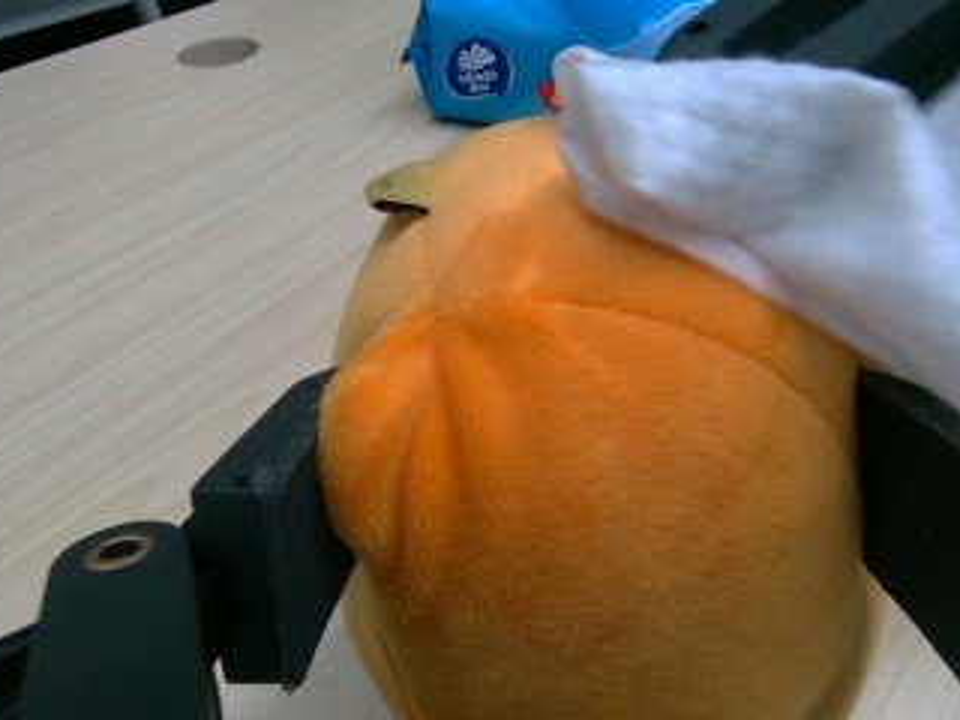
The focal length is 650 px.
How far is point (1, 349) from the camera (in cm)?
23.2
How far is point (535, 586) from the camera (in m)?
0.07
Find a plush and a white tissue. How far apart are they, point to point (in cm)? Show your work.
Plush: at (589, 439), depth ≈ 6.7 cm
White tissue: at (925, 223), depth ≈ 6.7 cm
Difference across the image ≈ 4.1 cm
Depth difference = 6.7 − 6.7 = 0.0 cm
Total distance = √(difference across the image² + depth difference²) = √(4.1² + 0.0²) = 4.1 cm
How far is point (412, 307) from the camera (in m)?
0.08
